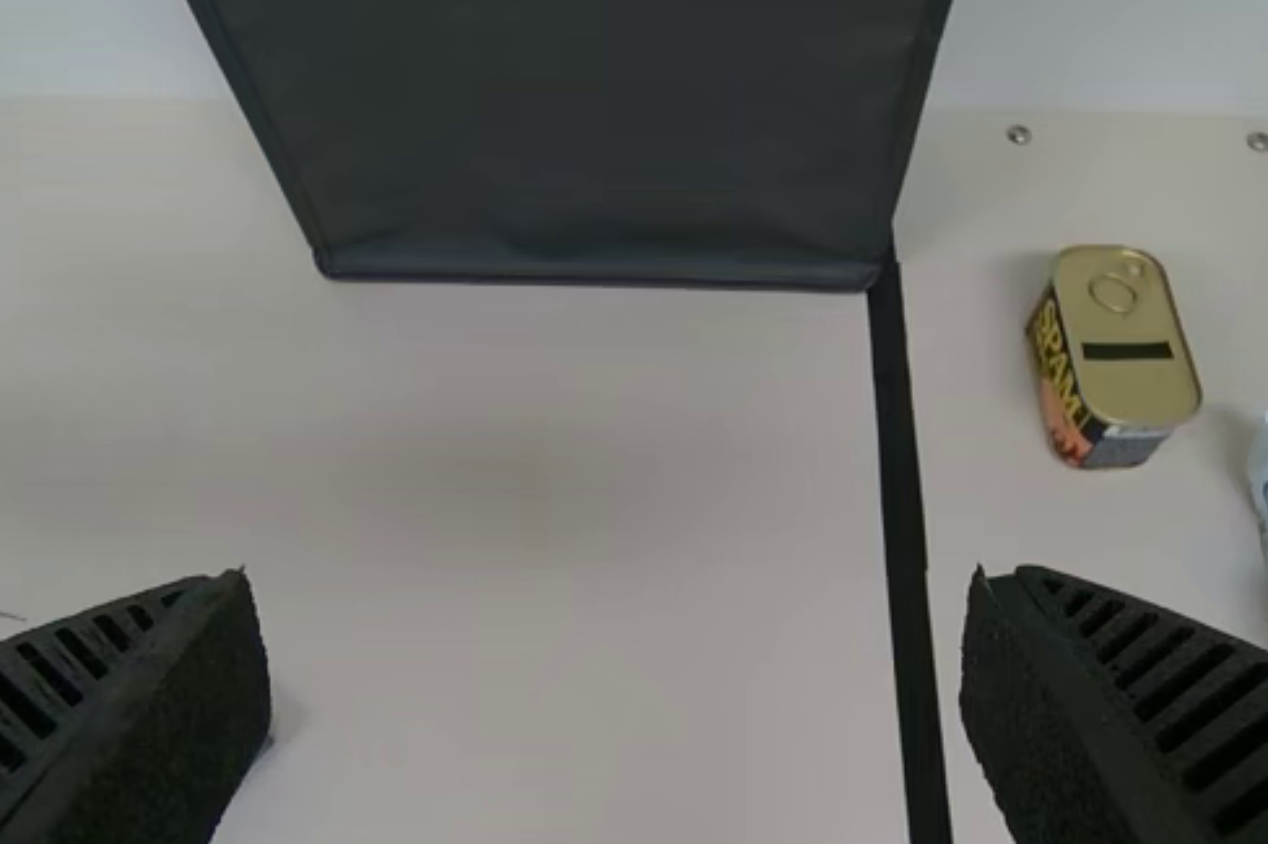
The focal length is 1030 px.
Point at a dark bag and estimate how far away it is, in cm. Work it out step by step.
Position in the image: (487, 94)
Edge pixels: (240, 99), (921, 99)
Size in pixels = 921 - 240 = 681 px
Physical size ≈ 29.5 cm
Depth = focal length * physical size / size in pixels = 1030 * 29.5 / 681 = 44.6 cm
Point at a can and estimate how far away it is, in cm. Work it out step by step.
Position in the image: (1105, 333)
Edge pixels: (1090, 246), (1133, 463)
Size in pixels = sqrt((1133 - 1090)^2 + (463 - 246)^2) = 221 px
Physical size ≈ 10.8 cm
Depth = focal length * physical size / size in pixels = 1030 * 10.8 / 221 = 50.3 cm
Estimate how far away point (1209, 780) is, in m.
0.081
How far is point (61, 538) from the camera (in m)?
0.475
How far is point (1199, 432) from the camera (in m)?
0.508
